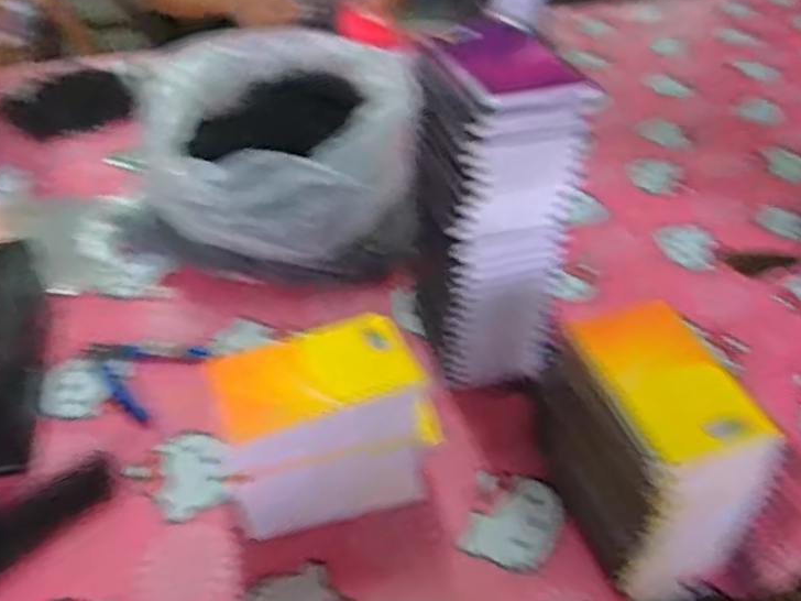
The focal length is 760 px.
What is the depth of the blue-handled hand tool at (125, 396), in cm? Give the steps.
Edges: (84, 356), (211, 356)
Actual size across the view ≈ 11.5 cm
Size in the image = 211 − 84 = 127 px
Depth = focal length × actual size / size in the image = 760 × 11.5 / 127 = 68.8 cm
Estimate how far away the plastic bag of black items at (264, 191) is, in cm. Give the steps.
Edges: (140, 154), (416, 154)
Actual size across the view ≈ 31.1 cm
Size in the image = 416 − 140 = 276 px
Depth = focal length × actual size / size in the image = 760 × 31.1 / 276 = 85.6 cm
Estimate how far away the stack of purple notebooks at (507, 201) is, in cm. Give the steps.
Edges: (496, 20), (493, 385)
Actual size across the view ≈ 30.2 cm
Size in the image = √((496 − 493)² + (385 − 20)²) = 365 px
Depth = focal length × actual size / size in the image = 760 × 30.2 / 365 = 62.9 cm
